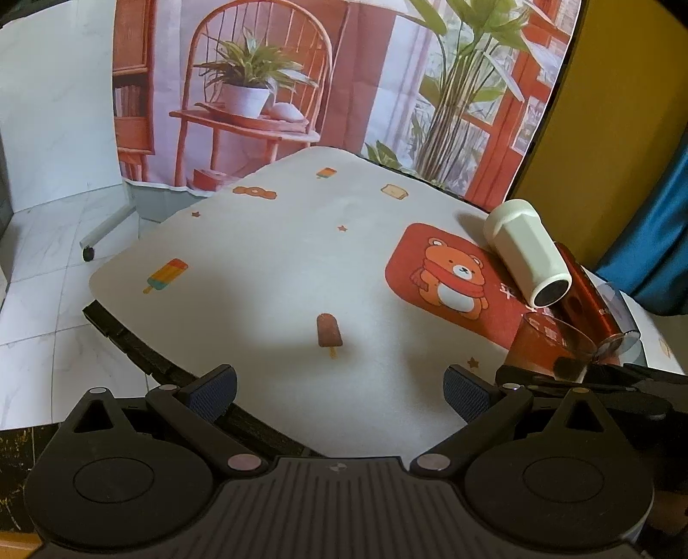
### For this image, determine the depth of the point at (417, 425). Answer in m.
That's 0.227 m.

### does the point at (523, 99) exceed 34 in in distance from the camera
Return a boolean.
False

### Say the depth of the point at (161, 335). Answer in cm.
Close to 23.3 cm.

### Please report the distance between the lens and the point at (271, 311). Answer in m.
Looks like 0.277 m.

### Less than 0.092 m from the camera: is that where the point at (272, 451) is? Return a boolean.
False

